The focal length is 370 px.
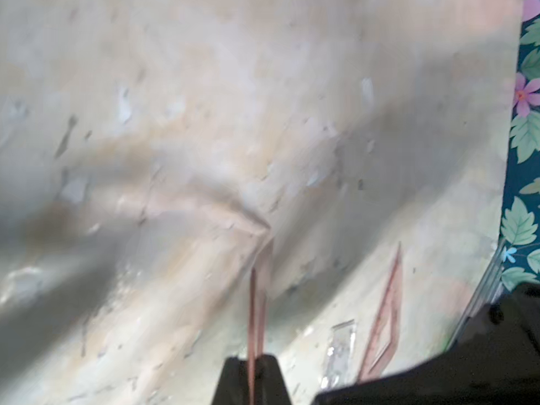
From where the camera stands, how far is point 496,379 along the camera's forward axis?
12.8 centimetres

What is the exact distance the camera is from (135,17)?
9.8 centimetres

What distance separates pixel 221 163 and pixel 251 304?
0.202 feet

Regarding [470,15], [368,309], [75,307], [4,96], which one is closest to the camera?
[4,96]

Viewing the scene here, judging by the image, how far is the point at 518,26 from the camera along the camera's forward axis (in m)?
0.501

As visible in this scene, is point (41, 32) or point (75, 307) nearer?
point (41, 32)

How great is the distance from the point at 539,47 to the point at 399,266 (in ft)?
1.583

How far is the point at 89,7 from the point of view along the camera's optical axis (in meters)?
0.089

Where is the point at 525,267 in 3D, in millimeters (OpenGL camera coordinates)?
(454, -104, -693)

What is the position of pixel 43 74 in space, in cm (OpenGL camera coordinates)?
(-5.5, 2.9, -8.4)

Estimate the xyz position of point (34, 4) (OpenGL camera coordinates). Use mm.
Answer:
(-55, 43, -80)

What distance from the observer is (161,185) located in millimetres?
116

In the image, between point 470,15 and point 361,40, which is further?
point 470,15

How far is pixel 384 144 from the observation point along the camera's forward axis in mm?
239

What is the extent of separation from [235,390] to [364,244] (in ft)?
0.565

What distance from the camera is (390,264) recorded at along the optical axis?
28.2cm

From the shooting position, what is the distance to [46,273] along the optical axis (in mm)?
95

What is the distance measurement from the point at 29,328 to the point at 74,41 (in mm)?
69

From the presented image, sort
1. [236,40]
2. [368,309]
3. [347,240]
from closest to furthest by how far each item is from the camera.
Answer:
[236,40] → [347,240] → [368,309]

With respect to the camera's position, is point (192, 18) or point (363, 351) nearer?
point (192, 18)

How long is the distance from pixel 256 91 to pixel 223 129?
2.2cm

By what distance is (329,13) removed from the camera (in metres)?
0.168

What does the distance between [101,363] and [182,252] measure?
38 mm
